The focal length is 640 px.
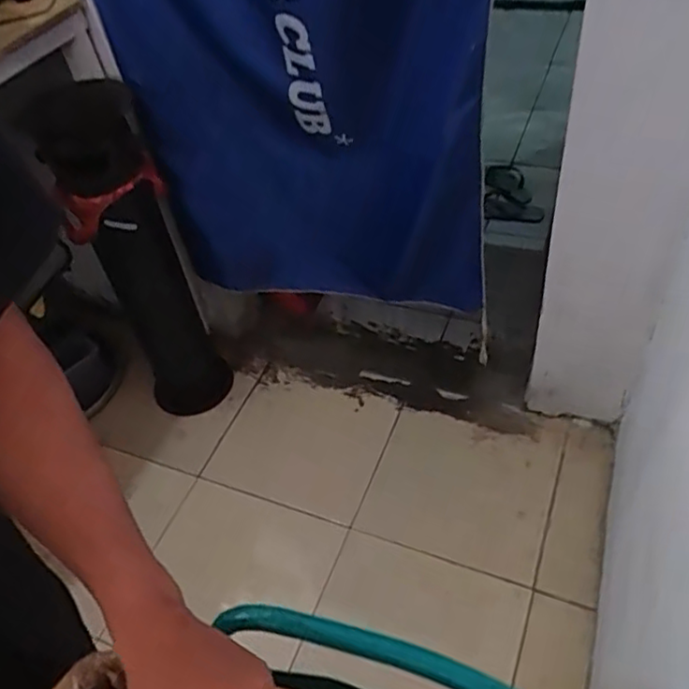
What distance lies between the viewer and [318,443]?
1.573 metres

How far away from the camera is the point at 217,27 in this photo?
1100 millimetres

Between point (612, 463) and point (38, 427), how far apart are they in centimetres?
124.5

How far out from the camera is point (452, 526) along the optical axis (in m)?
1.407

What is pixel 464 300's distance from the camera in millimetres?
1378

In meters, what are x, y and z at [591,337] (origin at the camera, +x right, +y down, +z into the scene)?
(0.536, -0.015, 1.399)

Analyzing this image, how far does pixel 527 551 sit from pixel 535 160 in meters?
1.391

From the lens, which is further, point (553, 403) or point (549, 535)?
point (553, 403)

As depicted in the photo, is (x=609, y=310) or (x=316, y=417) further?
(x=316, y=417)

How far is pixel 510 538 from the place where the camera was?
1.371 metres

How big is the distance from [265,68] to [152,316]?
0.586 meters

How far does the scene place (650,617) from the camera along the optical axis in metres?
1.236

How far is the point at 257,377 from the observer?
5.645 feet

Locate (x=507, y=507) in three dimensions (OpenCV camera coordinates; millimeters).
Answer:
(360, 360, 1418)

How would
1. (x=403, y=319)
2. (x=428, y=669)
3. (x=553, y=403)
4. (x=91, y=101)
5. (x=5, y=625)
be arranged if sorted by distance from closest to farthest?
(x=428, y=669), (x=5, y=625), (x=91, y=101), (x=553, y=403), (x=403, y=319)

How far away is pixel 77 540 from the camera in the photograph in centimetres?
42.6

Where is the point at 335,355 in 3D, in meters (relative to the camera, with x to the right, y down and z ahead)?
(-0.025, 0.031, 1.835)

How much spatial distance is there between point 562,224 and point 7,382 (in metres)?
1.101

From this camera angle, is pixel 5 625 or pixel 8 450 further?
pixel 5 625

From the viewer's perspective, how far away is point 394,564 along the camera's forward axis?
4.532 feet

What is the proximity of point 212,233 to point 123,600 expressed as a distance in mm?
1154

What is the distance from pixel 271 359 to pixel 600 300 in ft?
2.728

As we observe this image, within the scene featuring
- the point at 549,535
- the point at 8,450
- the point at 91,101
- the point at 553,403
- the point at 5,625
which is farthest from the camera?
the point at 553,403
